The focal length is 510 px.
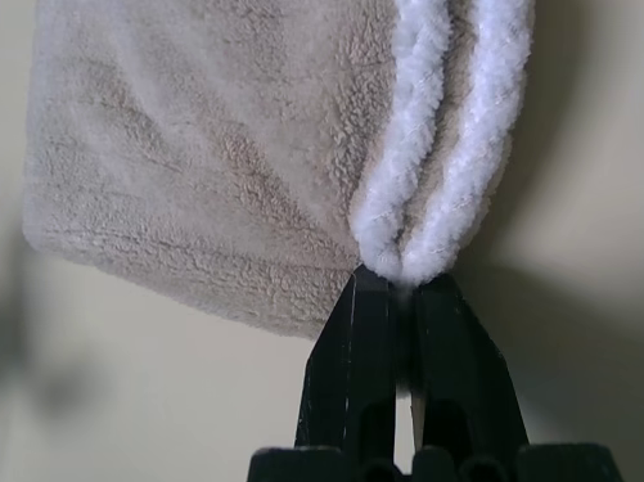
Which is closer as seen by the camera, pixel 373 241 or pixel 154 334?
pixel 373 241

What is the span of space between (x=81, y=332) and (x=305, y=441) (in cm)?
20.8

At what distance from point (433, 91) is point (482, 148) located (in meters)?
0.015

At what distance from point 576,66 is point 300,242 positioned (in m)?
0.079

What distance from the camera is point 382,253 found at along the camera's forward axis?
11.0cm

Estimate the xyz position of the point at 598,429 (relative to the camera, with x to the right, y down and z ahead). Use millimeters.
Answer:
(61, 41, 109)

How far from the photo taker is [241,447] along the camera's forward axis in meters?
0.180

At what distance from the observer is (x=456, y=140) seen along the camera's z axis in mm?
102

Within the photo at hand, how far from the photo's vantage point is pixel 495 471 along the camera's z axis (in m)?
0.063

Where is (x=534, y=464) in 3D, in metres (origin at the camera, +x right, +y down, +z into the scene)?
(0.026, 0.028, 0.062)

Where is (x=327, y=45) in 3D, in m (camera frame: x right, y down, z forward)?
(0.002, -0.051, 0.131)

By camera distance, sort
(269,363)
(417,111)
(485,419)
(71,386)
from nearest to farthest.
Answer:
(485,419) → (417,111) → (269,363) → (71,386)

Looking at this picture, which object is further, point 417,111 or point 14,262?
point 14,262

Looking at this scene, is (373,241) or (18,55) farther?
(18,55)

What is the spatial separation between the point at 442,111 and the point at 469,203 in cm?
2.0

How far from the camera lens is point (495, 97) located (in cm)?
9.7

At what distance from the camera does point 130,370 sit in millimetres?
224

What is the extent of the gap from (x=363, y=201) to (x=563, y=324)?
53 mm

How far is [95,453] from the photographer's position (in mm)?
243

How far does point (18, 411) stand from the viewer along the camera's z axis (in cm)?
29.8

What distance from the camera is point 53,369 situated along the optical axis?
10.65 inches

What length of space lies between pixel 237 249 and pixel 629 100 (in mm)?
107

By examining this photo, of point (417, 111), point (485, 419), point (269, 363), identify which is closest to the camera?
point (485, 419)
